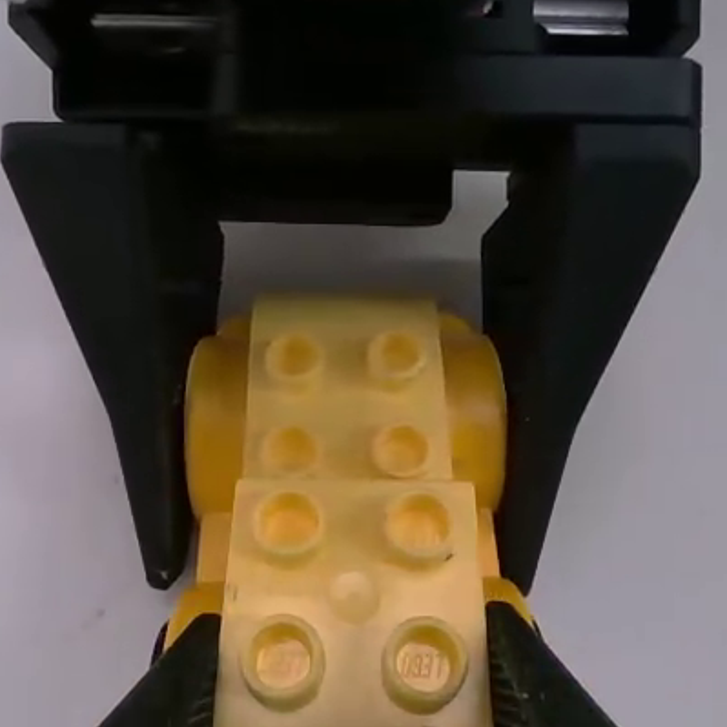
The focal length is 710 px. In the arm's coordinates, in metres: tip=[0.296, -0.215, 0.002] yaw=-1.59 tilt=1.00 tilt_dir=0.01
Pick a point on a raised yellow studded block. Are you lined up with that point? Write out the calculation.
Raised yellow studded block: at (354, 576)
Where the gripper would land if lowered vertically: (352, 649)
Offset right in the picture ≈ 0.001 m
Offset up in the picture ≈ 0.006 m
Picture right, in the arm's axes = (cos(yaw), sin(yaw)) = (cos(-1.59), sin(-1.59)) = (-0.019, -1.000)
Picture up, in the arm's axes = (-sin(yaw), cos(yaw)) = (1.000, -0.019)
Move = offset right * picture right + offset up * picture up = 0.001 * (-0.019, -1.000) + 0.006 * (1.000, -0.019) = (0.006, -0.001) m
Goal = tip + move = (0.296, -0.215) + (0.006, -0.001) = (0.302, -0.216) m
Distance to move = sqrt(0.006^2 + (-0.001)^2) = 0.006 m
Lined up (within 0.02 m)? 0.006 < 0.02, so yes
